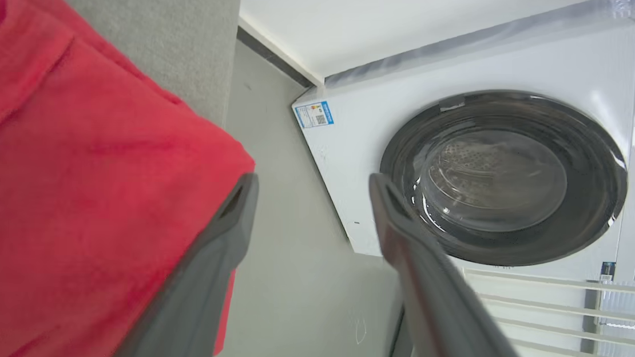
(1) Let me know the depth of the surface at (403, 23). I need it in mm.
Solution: approx. 577 millimeters
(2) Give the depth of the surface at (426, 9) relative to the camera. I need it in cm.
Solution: approx. 53.8 centimeters
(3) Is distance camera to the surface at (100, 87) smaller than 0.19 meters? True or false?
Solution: true
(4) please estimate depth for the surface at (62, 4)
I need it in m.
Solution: approx. 0.117 meters
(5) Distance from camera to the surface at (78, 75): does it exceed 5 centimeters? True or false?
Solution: true
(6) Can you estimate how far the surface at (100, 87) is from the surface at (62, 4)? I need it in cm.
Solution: approx. 4.0 centimeters
